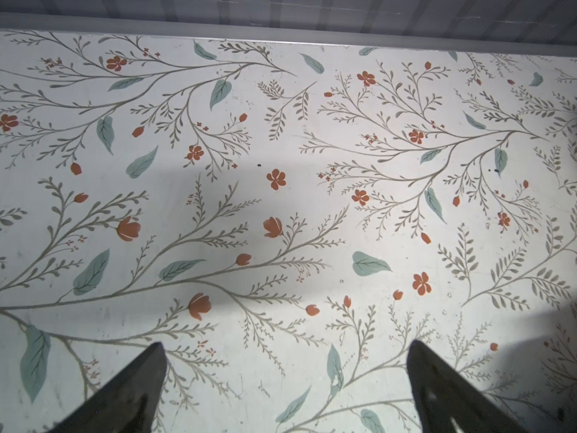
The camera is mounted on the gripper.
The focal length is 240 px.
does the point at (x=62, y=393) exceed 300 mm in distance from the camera No.
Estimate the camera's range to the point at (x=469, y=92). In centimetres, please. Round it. 27 cm.
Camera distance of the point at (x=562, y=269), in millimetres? 220 mm.
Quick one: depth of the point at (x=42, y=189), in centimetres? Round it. 18 cm.
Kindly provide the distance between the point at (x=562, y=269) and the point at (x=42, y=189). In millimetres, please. 434 mm.
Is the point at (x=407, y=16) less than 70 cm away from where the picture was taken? Yes.
